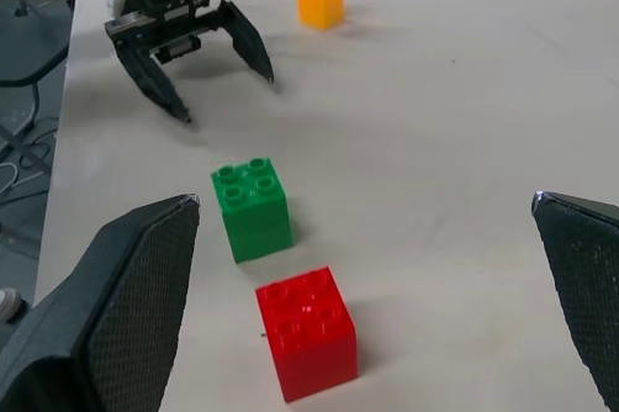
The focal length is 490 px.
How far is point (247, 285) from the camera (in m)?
0.230
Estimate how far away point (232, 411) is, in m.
0.185
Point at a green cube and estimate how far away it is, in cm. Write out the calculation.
Position in the image: (250, 196)
Edges: (242, 165), (266, 253)
Apparent size = sqrt((266 - 242)^2 + (253 - 165)^2) = 91 px
Actual size: about 4.5 cm
Depth = focal length * actual size / apparent size = 490 * 4.5 / 91 = 24.2 cm
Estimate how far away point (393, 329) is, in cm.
20.6
